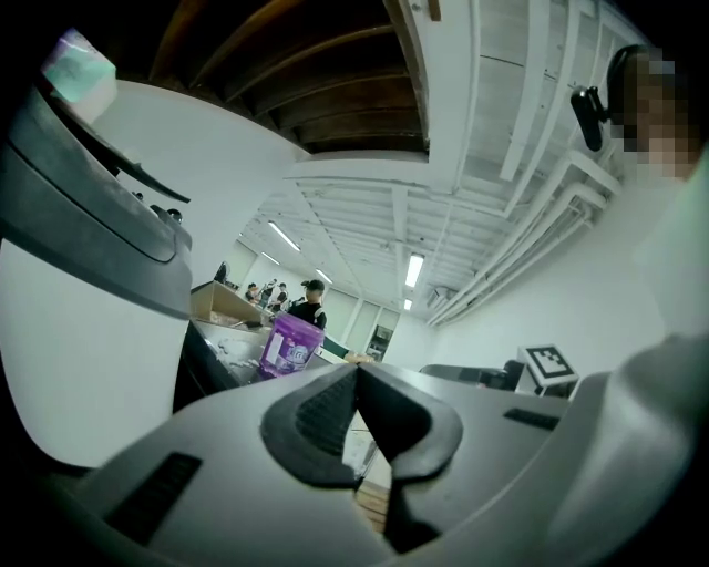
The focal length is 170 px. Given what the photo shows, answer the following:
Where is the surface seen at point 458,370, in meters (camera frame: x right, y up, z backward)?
(0.125, -0.109, -0.171)

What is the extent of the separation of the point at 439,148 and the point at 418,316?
168.36 inches

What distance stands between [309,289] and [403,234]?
4.604ft

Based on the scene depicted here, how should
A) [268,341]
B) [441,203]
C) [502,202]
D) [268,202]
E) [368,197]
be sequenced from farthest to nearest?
[268,202] > [368,197] > [441,203] > [502,202] > [268,341]

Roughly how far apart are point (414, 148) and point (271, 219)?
11.530 feet

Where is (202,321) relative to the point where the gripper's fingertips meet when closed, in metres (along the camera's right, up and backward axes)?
(-0.521, -0.082, -0.326)

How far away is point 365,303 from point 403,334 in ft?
4.88

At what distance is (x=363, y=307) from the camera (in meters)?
5.10

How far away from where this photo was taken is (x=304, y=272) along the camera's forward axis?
5027 mm

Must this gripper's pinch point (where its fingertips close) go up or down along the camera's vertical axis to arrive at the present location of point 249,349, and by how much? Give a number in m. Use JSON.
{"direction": "down", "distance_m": 0.170}

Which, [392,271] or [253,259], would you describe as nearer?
[392,271]

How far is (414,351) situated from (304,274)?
12.990 ft

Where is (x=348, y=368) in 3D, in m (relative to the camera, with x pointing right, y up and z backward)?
(-0.004, -0.055, -0.098)

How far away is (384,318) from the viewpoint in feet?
15.83

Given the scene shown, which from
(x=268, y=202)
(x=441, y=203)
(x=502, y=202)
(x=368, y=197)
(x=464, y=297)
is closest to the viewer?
(x=502, y=202)

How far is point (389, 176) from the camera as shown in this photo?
1.35m

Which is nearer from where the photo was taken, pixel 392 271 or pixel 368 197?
pixel 368 197

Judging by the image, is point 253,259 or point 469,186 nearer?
point 469,186

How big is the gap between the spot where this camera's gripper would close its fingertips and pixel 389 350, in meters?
4.83

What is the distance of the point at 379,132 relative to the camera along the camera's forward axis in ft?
3.29

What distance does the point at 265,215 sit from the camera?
138.61 inches

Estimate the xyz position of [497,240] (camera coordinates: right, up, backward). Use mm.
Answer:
(1700, 484, -1610)

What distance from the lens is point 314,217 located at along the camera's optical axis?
290.4 centimetres

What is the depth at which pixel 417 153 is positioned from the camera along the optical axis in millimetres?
1142

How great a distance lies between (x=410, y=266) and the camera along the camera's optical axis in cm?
245.1

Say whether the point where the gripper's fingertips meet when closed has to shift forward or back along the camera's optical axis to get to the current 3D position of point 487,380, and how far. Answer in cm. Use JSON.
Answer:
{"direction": "forward", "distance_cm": 3.1}

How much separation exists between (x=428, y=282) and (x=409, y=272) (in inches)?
42.08
